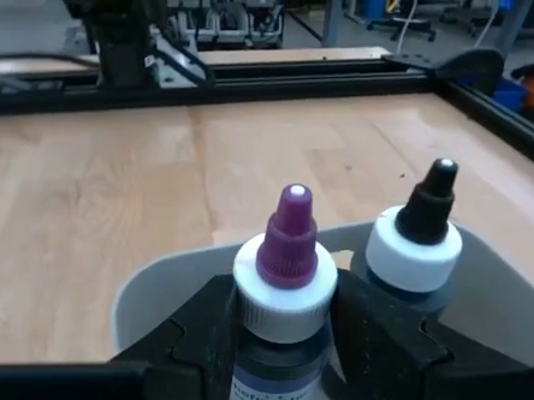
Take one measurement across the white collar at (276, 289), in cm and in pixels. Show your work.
Actual span ≈ 2.3 cm
Edge pixels: (236, 284), (330, 297)
Span in pixels = sqrt((330 - 236)^2 + (297 - 284)^2) = 95 px
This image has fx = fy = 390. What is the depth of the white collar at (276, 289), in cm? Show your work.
Depth = focal length * actual span / span in pixels = 390 * 2.3 / 95 = 9.4 cm
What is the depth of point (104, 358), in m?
0.193
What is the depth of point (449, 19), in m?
3.722
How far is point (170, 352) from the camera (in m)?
0.062
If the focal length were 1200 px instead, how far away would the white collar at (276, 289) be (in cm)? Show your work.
Depth = focal length * actual span / span in pixels = 1200 * 2.3 / 95 = 29.1 cm
